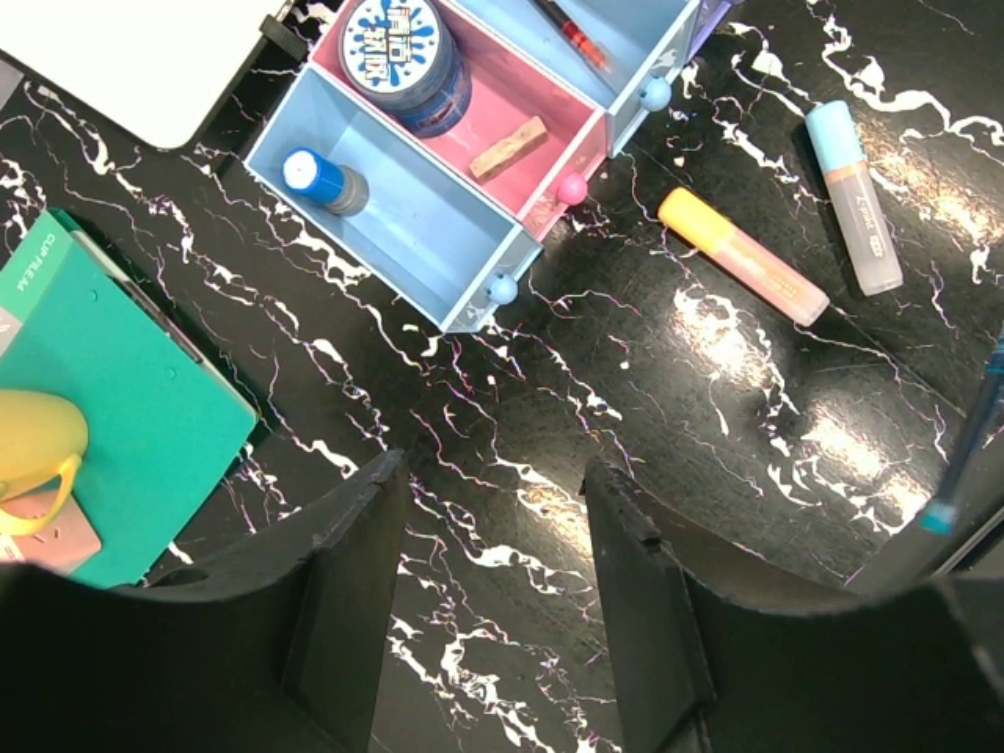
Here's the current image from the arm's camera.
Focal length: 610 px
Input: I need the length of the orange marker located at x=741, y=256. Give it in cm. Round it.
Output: About 12 centimetres
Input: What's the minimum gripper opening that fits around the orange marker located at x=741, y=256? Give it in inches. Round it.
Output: About 1 inch
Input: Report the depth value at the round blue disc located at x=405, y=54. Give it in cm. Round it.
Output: About 35 centimetres
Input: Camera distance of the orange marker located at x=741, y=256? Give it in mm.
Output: About 375 millimetres
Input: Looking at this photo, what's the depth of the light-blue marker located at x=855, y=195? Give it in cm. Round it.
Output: About 36 centimetres
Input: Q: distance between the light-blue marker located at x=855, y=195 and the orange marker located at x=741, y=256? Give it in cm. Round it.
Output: About 7 centimetres
